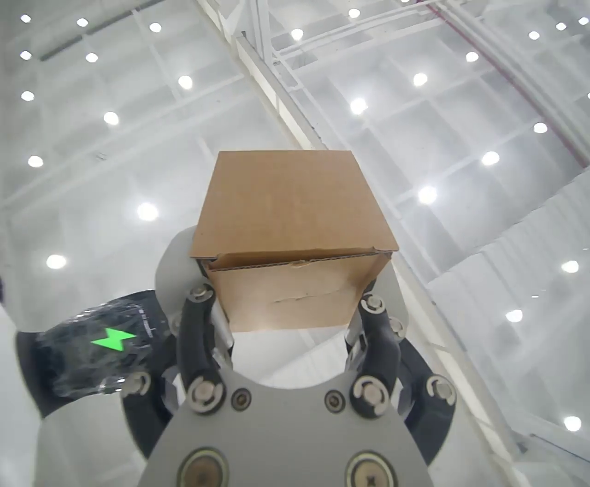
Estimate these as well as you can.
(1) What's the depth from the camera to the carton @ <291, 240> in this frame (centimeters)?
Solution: 8.5
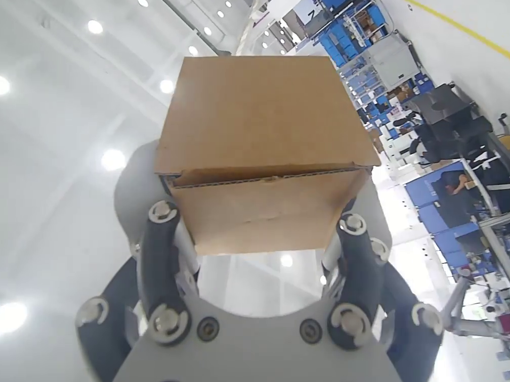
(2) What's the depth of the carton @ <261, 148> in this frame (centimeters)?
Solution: 9.0
